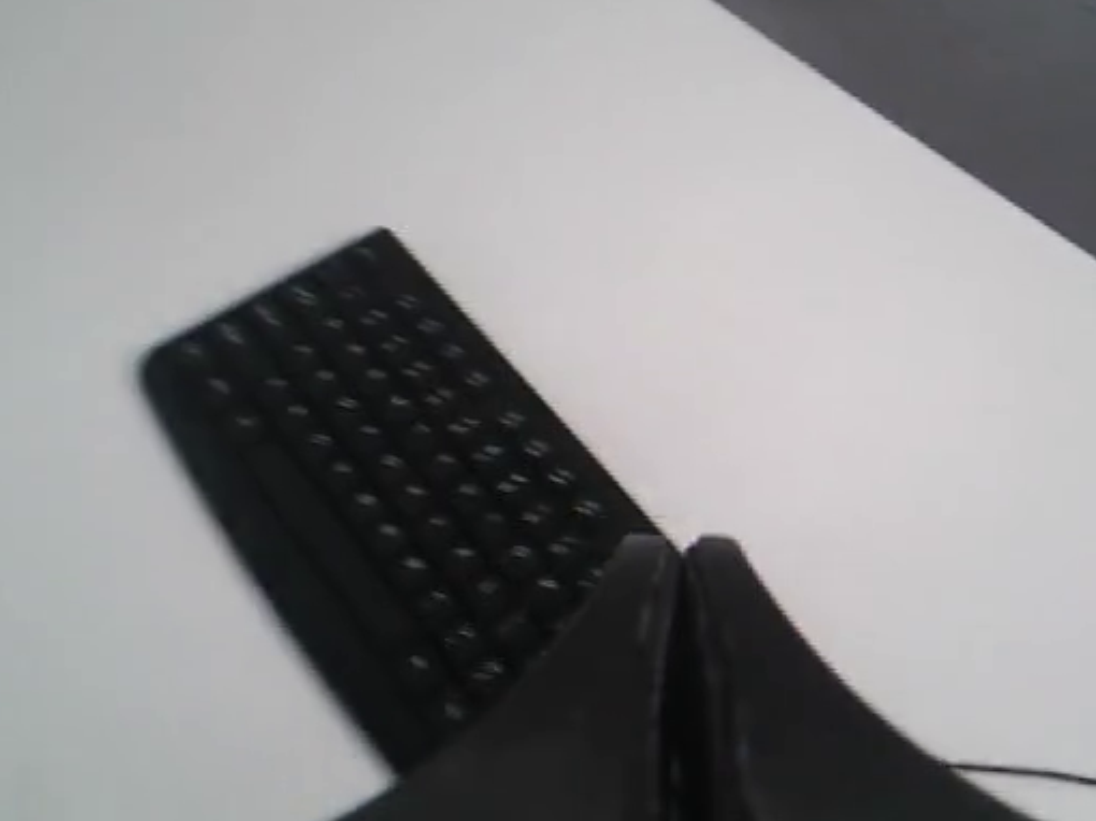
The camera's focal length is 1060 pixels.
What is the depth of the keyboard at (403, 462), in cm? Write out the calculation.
True size ≈ 14.5 cm
Endpoints: (256, 581), (516, 373)
Apparent size = √((516 − 256)² + (581 − 373)²) = 333 px
Distance = focal length × true size ÷ apparent size = 1060 × 14.5 ÷ 333 = 46.2 cm
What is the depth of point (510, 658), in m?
0.427
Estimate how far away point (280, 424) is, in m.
0.483
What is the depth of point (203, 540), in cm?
47.0
